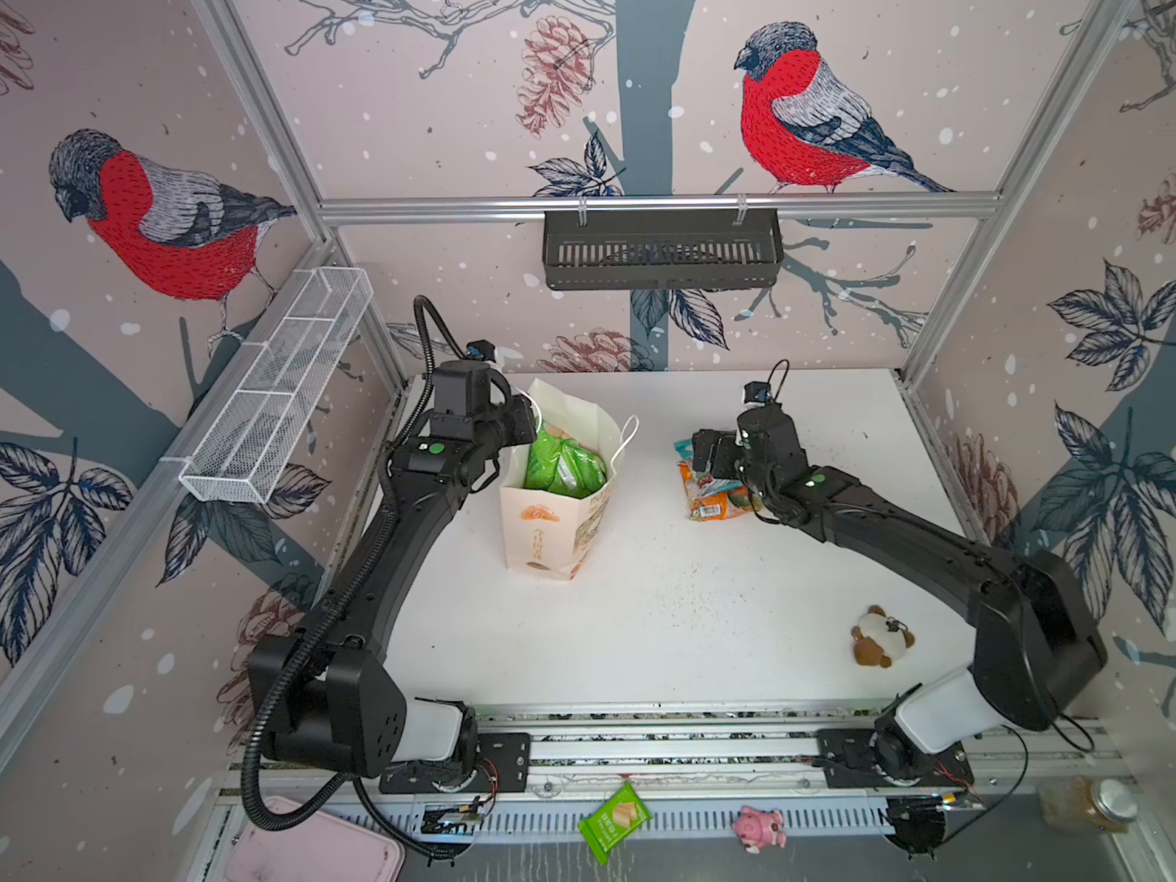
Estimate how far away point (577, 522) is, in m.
0.77
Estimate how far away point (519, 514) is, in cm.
76.5
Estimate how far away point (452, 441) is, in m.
0.61
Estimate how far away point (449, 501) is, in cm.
54.4
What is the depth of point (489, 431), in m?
0.66
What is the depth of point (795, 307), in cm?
114.3
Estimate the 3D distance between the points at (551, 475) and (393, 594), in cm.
39.4
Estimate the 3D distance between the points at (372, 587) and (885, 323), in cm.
111.8
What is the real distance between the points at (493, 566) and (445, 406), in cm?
42.6
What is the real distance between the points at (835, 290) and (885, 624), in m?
0.65
